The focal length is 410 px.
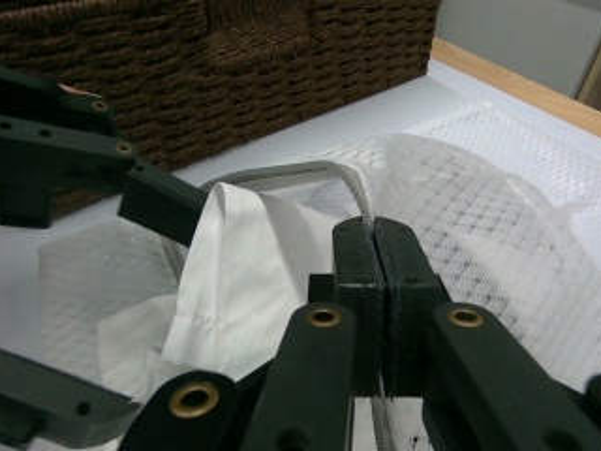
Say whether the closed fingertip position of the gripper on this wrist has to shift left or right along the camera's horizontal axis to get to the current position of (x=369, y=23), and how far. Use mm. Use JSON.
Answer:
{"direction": "right", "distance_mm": 39}

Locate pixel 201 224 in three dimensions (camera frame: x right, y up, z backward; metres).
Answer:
(-0.030, 0.000, -0.129)

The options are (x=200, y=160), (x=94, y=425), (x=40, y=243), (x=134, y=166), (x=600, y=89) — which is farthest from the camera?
(x=600, y=89)

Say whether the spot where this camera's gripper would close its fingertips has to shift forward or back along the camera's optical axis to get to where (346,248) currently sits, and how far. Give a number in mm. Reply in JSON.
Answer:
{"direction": "back", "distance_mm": 20}

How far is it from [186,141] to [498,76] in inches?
13.38

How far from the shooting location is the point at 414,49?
0.374m

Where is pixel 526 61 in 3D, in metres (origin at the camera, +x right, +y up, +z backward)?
(0.728, 0.529, -1.250)

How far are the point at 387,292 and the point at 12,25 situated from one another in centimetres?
23.5

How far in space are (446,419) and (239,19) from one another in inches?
10.73

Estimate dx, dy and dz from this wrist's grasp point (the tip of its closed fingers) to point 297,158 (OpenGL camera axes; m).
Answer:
(-0.019, 0.058, -0.205)

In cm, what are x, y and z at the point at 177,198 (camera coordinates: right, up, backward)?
(-4.3, 1.0, -14.9)

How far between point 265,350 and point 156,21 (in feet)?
0.703

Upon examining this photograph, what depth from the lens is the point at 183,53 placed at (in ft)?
0.864

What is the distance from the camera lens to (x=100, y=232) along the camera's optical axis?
270mm

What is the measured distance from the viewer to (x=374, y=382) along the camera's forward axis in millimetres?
78

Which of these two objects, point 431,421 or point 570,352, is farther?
point 570,352

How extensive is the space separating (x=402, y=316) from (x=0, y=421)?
0.359ft

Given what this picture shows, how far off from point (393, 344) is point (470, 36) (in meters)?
1.531

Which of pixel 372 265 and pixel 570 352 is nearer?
pixel 372 265

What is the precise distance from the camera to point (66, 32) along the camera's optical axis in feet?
0.737

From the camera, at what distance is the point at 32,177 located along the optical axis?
0.460 feet

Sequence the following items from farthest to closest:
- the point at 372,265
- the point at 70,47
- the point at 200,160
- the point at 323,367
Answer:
the point at 200,160 → the point at 70,47 → the point at 372,265 → the point at 323,367

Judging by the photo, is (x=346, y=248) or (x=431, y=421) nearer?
(x=431, y=421)

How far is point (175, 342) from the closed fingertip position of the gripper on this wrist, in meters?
0.059

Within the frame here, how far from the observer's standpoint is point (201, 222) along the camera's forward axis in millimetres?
129

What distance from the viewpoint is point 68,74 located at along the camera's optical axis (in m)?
0.236

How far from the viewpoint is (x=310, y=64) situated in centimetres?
32.2
